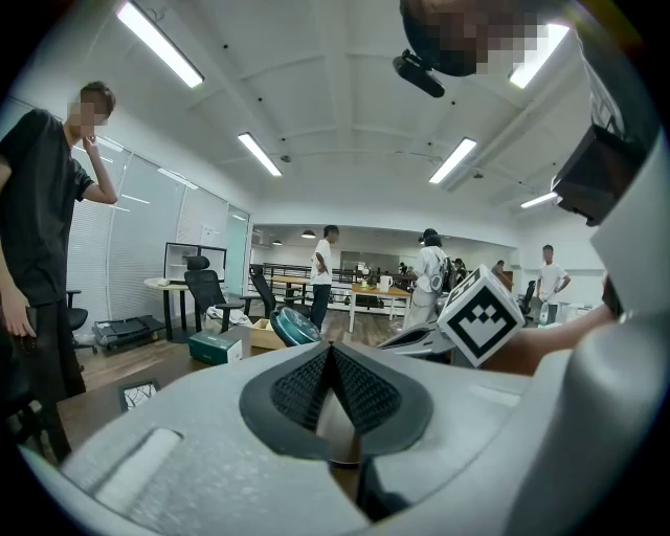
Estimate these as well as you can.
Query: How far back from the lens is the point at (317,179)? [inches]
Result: The camera sees the point at (317,179) at a depth of 156.0 in.
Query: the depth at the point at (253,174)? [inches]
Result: The point at (253,174) appears at a camera distance of 145.6 in.
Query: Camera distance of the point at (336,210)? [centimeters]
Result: In this image, the depth of the point at (336,210) is roughly 391.2 cm.
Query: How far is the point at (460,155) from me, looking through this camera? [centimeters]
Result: From where the picture was taken, the point at (460,155) is about 160.1 cm away.
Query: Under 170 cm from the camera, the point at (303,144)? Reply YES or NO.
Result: NO
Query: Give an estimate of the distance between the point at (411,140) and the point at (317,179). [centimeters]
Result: Straight-line distance, the point at (411,140) to the point at (317,179): 248.2 cm.
